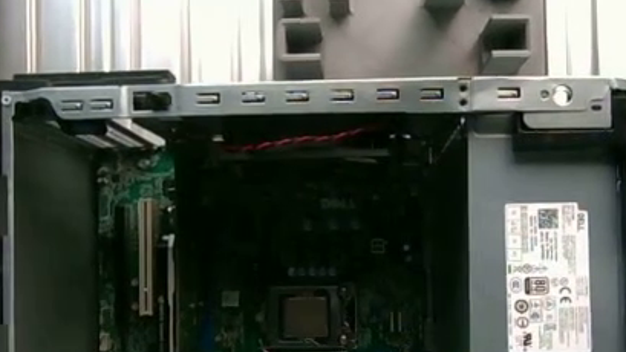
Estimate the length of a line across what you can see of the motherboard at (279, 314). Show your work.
Actual size ≈ 24.4 cm
Edges: (99, 312), (425, 317)
Apparent size = √((425 - 99)² + (317 - 312)²) = 326 px
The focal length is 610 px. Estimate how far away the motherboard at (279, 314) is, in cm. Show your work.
Distance = focal length · actual size / apparent size = 610 · 24.4 / 326 = 45.7 cm
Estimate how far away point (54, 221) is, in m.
0.380
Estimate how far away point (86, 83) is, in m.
0.321
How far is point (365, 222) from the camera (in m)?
0.451
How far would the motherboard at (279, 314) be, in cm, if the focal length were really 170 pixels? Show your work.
Distance = focal length · actual size / apparent size = 170 · 24.4 / 326 = 12.7 cm
